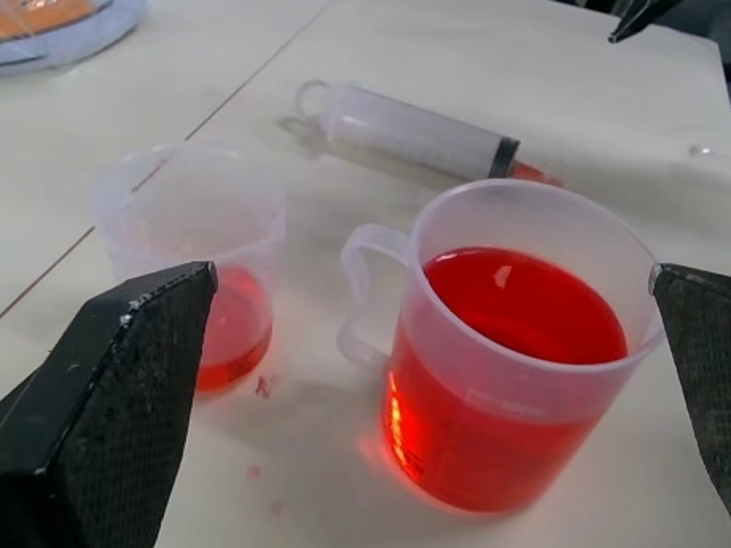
the depth at point 89,48? Round it. 0.48 meters.
Give me the range from the camera to point 453,438. Round it. 0.23 meters.
Point 625,375 is how far from the camera? Round it. 0.20 meters.
Could you check if point 137,491 is closer to the camera than 0.1 meters? Yes or no? Yes.
